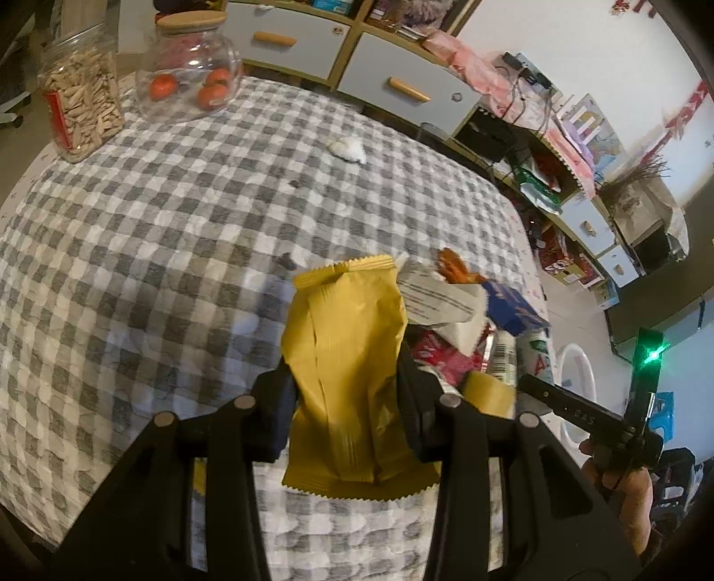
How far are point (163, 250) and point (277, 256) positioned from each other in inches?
3.62

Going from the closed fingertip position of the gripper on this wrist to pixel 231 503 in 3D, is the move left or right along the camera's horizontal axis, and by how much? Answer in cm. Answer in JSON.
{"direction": "left", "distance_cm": 2.4}

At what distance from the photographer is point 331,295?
10.5cm

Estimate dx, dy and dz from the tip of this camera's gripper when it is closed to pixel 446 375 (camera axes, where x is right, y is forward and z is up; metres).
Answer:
(0.069, 0.040, -0.030)

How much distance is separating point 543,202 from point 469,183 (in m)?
0.67

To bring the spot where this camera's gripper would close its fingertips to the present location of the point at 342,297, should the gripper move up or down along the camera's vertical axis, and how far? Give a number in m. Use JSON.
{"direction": "up", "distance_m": 0.028}

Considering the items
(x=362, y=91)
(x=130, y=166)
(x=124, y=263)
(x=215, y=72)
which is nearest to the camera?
(x=124, y=263)

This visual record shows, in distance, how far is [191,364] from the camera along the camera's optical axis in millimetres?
151

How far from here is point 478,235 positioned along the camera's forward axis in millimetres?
335

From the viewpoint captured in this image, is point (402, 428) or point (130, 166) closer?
point (402, 428)

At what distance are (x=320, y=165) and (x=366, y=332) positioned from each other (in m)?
0.23

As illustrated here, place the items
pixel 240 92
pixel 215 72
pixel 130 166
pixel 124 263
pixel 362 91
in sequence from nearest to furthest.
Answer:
pixel 124 263, pixel 130 166, pixel 215 72, pixel 240 92, pixel 362 91

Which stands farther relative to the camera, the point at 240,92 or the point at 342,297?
the point at 240,92

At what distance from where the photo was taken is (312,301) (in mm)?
103

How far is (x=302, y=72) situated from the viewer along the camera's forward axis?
60.0 cm

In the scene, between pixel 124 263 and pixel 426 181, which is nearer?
pixel 124 263

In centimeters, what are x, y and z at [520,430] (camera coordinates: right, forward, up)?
(5.0, 5.8, -4.3)

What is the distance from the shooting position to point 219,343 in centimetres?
16.5

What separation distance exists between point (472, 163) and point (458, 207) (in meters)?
0.62

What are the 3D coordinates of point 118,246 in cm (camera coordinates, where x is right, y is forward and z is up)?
(-17.9, 16.0, 2.7)

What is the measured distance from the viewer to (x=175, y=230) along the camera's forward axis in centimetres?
18.6

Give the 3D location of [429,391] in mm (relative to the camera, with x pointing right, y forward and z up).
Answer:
(27, 80, -35)

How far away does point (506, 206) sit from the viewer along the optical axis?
0.43 m

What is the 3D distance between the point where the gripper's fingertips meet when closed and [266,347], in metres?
0.07

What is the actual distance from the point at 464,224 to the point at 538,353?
0.620 feet

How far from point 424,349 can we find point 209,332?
149 millimetres

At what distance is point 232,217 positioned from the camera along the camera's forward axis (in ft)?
0.69
